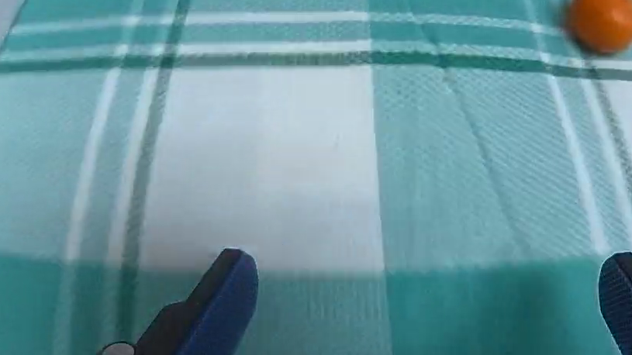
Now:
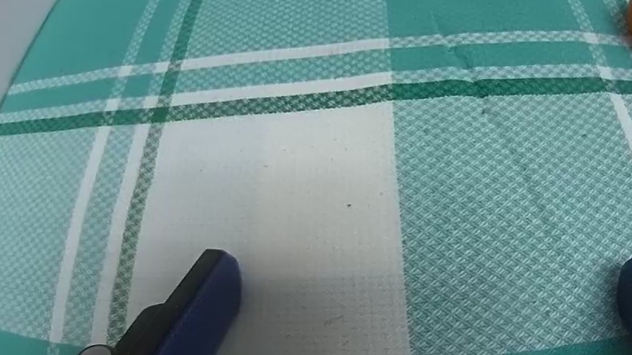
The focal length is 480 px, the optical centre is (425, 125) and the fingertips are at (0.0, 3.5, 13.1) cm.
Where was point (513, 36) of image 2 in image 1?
[471, 20]
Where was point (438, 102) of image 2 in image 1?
[408, 69]
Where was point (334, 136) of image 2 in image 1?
[322, 90]
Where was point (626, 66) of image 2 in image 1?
[563, 54]
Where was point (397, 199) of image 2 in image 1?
[374, 144]
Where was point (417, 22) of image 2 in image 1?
[392, 1]
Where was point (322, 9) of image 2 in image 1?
out of view
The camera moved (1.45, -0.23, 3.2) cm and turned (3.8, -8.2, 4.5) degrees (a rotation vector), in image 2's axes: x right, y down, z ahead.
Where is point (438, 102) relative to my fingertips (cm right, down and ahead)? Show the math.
Match in image 1: (408, 69)
Lens distortion: small
With the camera's turn undone = (408, 69) rotated by (-3.8, 8.2, -4.5) degrees = (474, 100)
Disparity in x = 474 - 438 = 36 px
Pixels from centre = 474 - 425 = 49 px
Depth = (focal length * move right - pixels from centre * move ahead) / disparity = (480 * 1.45 - 49 * 3.2) / 36 = (696 - 156.8) / 36 = 539.2 / 36 = 15.0 cm
Right of the camera = (x - centre x) * depth / focal length = (438 - 425) * 15.0 / 480 = 0.4 cm
Down from the camera = (y - centre y) * depth / focal length = (102 - 125) * 15.0 / 480 = -0.7 cm
From the fingertips = (right, down, depth) - fingertips = (0.4, -0.7, 15.0) - (0.0, 3.5, 13.1) = (0.4, -4.2, 1.9) cm
Between the fingers? no
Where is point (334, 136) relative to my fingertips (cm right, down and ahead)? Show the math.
Match in image 1: (322, 90)
Lens distortion: small
With the camera's turn undone = (322, 90) rotated by (-3.8, 8.2, -4.5) degrees = (391, 128)
Disparity in x = 391 - 334 = 57 px
Pixels from centre = 391 - 425 = -34 px
Depth = (focal length * move right - pixels from centre * move ahead) / disparity = (480 * 1.45 - (-34) * 3.2) / 57 = (696 - (-108.8)) / 57 = 804.8 / 57 = 14.1 cm
Right of the camera = (x - centre x) * depth / focal length = (334 - 425) * 14.1 / 480 = -2.7 cm
Down from the camera = (y - centre y) * depth / focal length = (136 - 125) * 14.1 / 480 = 0.3 cm
From the fingertips = (right, down, depth) - fingertips = (-2.7, 0.3, 14.1) - (0.0, 3.5, 13.1) = (-2.7, -3.2, 1.0) cm
Between the fingers? no
